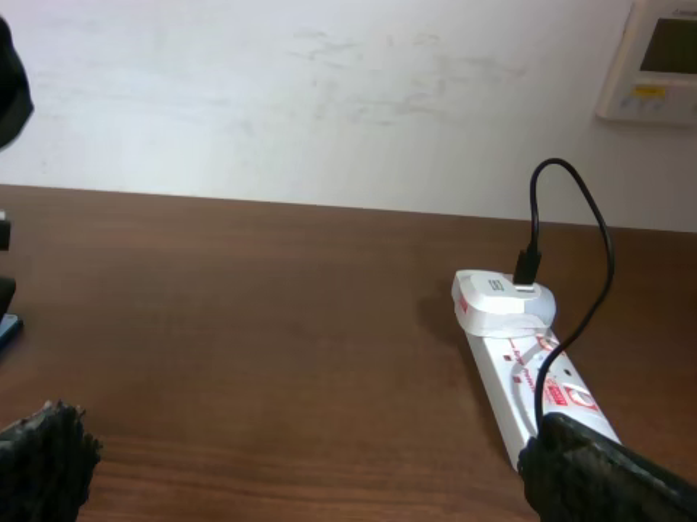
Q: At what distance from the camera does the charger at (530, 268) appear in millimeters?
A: 370
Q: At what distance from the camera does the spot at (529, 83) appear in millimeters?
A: 568
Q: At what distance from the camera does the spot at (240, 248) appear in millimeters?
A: 505
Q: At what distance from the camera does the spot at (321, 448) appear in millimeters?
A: 294
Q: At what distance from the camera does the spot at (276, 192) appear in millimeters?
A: 617
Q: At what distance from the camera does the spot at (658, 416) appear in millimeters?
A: 352
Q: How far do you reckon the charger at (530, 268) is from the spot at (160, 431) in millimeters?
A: 288
